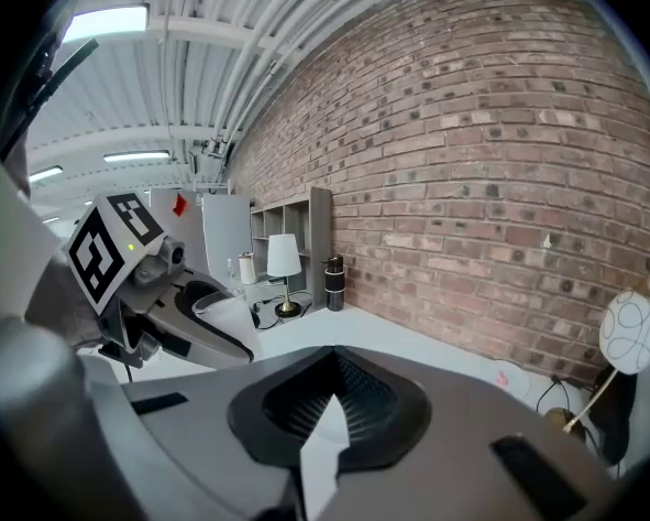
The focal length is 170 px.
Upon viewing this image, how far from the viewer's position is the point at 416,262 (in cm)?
54.3

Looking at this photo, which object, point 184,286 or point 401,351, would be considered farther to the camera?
point 401,351

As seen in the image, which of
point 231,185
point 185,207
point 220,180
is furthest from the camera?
point 220,180

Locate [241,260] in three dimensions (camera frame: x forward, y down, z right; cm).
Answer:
(113.0, -0.3, -59.9)

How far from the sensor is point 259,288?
1.094 m

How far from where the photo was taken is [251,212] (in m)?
1.342

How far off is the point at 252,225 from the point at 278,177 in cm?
46.4

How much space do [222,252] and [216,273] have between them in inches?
8.56

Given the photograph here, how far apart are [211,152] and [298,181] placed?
98.28 inches

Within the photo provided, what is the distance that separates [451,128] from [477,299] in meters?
0.545

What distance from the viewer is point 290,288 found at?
103.2 cm

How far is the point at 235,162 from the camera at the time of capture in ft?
7.718

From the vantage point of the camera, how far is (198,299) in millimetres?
164

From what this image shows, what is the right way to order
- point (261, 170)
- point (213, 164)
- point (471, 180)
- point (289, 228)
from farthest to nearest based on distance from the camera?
point (213, 164) > point (261, 170) > point (289, 228) > point (471, 180)

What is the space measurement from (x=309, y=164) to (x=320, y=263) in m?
0.602

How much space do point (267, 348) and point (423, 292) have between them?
1.902 ft

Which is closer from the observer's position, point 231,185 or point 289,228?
point 289,228

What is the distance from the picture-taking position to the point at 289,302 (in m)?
0.794

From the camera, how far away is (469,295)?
0.412m

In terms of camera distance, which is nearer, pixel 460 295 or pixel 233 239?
pixel 460 295

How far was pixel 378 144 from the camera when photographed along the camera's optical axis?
57.5cm

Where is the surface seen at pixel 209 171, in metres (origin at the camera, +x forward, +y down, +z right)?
(3.129, -2.022, -2.618)

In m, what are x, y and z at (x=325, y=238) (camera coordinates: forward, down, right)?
(0.825, -0.110, 0.000)
